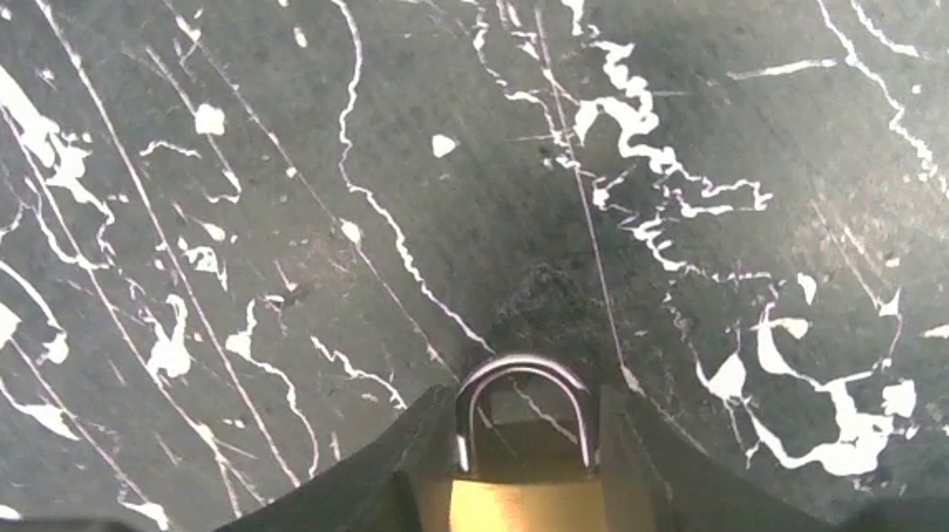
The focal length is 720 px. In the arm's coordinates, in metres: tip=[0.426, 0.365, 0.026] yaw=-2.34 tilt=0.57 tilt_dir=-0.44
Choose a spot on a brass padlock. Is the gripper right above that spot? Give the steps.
Brass padlock: pixel (530, 509)
Going straight down, the gripper lands at: (506, 385)
Gap right in the image: about 0.007 m
Gap up in the image: about -0.021 m
Image right, in the arm's axes = (cos(yaw), sin(yaw)) = (cos(-2.34), sin(-2.34)) = (-0.696, -0.718)
Image up, in the arm's axes = (-sin(yaw), cos(yaw)) = (0.718, -0.696)
Move = gap right * image right + gap up * image up = 0.007 * (-0.696, -0.718) + (-0.021) * (0.718, -0.696) = (-0.020, 0.010) m
Target = tip + move = (0.426, 0.365) + (-0.020, 0.010) = (0.406, 0.375) m
Distance to move = sqrt((-0.020)^2 + 0.010^2) = 0.022 m
Lined up (within 0.02 m)? 0.022 >= 0.02, so no
